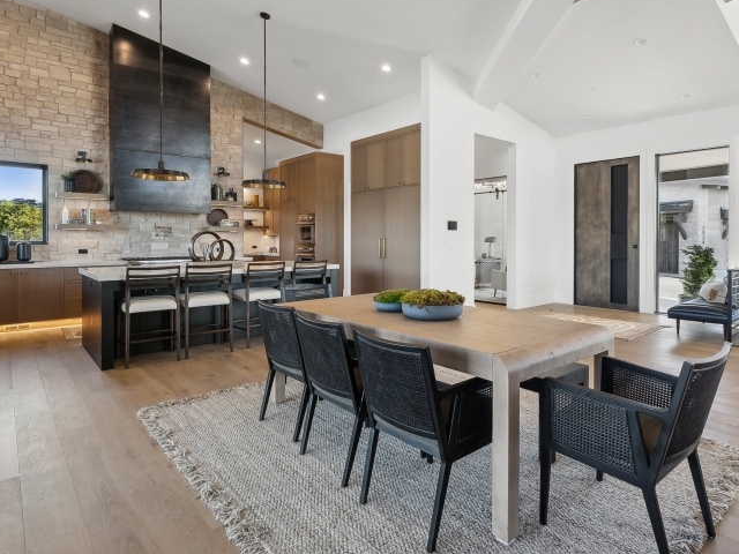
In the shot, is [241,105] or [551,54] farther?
[241,105]

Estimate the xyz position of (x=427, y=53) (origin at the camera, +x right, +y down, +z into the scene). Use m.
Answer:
(0.74, -2.77, 5.48)

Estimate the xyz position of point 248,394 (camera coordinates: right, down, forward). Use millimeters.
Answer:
(-855, 838, 3484)

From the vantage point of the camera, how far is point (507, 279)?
7516 mm

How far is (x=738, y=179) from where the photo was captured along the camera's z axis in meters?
5.67

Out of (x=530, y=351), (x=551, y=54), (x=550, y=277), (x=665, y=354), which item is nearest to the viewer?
(x=530, y=351)

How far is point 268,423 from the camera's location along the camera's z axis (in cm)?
294

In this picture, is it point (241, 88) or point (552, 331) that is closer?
point (552, 331)

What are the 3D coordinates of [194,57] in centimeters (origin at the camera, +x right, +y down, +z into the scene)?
(-263, -338, 707)

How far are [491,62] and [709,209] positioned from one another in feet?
15.7

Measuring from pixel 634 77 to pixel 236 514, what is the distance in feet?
20.5

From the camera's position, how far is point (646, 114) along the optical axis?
21.0 ft

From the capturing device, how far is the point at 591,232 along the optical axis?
24.2ft

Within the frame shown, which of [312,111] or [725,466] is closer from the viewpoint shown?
[725,466]

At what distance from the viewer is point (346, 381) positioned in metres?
2.14

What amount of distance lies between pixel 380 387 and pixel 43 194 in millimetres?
6625

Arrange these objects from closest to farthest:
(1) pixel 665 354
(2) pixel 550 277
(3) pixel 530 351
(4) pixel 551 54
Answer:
(3) pixel 530 351 < (1) pixel 665 354 < (4) pixel 551 54 < (2) pixel 550 277

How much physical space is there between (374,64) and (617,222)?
14.8 feet

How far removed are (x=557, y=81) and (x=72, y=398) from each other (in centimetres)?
622

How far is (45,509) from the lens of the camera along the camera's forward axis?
2101 mm

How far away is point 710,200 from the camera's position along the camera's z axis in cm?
706

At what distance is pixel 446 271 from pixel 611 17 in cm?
336

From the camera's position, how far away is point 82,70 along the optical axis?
6701 mm
